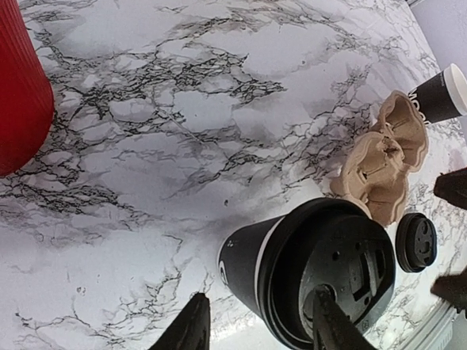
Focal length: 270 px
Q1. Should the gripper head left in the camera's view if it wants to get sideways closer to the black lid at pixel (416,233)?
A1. no

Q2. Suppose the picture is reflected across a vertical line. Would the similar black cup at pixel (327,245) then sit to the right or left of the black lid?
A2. right

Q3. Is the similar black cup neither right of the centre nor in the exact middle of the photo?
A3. no

